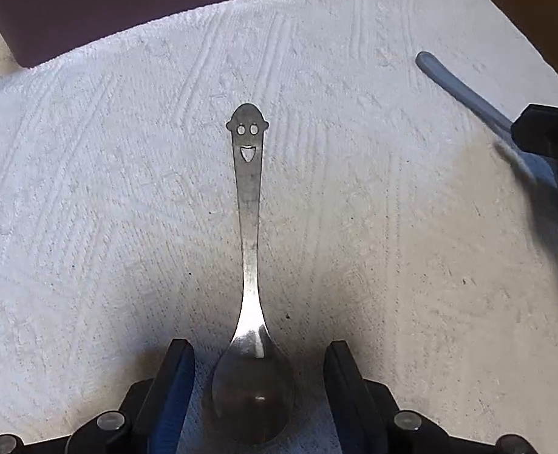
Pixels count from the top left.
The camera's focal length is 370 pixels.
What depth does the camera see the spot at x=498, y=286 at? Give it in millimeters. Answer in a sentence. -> Seen from the camera, the spot at x=498, y=286 lies at a depth of 145 millimeters.
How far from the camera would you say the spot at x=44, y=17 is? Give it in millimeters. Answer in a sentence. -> The distance between the lens and the spot at x=44, y=17 is 142 millimeters.
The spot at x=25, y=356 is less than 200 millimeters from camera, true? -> Yes.
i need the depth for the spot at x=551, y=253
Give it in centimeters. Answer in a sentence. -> The spot at x=551, y=253 is at a depth of 15.7 centimeters.
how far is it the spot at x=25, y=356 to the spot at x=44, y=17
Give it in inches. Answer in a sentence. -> The segment joining the spot at x=25, y=356 and the spot at x=44, y=17 has a length of 6.4 inches.
